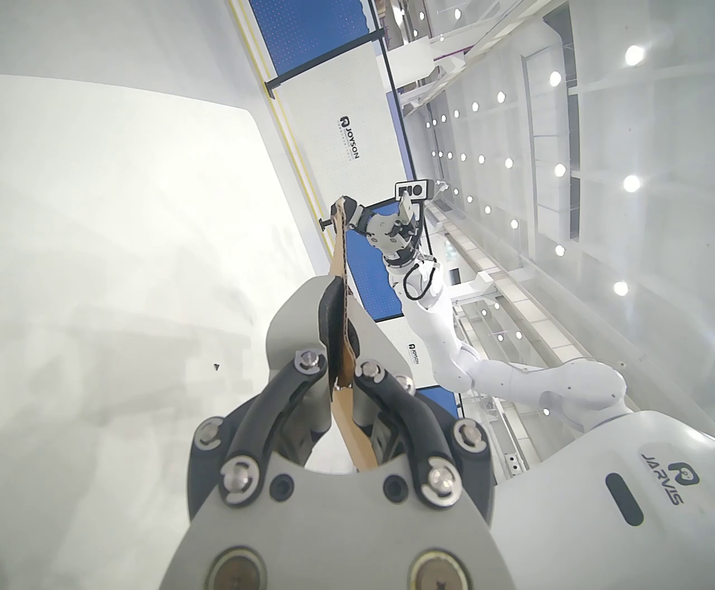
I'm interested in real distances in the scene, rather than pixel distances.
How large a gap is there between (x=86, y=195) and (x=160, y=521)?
25.8cm

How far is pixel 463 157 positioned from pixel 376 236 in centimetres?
786.9

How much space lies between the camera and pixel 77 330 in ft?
0.561

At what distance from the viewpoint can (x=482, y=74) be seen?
524.1 centimetres

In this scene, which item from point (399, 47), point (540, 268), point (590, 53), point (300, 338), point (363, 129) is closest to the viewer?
point (300, 338)

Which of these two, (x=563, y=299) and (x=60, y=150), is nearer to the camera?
(x=60, y=150)

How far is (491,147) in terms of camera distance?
18.915ft

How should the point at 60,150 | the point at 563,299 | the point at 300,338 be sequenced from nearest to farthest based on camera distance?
the point at 300,338, the point at 60,150, the point at 563,299

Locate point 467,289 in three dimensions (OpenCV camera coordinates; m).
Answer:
(3.065, -0.270, 6.474)

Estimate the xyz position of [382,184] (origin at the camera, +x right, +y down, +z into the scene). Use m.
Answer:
(0.445, -1.250, 2.859)

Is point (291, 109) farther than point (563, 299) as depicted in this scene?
No

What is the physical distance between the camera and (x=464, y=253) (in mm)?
6937

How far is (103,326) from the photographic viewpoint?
189mm

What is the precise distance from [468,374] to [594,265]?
530.7 cm

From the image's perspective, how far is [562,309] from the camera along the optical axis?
4932 mm

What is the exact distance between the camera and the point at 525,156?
4929 millimetres

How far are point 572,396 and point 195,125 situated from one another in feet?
2.649

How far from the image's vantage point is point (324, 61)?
238.6 centimetres

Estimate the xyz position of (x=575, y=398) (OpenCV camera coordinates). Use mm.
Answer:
(466, 196, 507)

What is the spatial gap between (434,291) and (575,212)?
5600 mm

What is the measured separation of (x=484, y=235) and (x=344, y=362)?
790.1 cm

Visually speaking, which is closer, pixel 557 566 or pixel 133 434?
pixel 133 434

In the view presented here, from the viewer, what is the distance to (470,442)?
7.1 cm
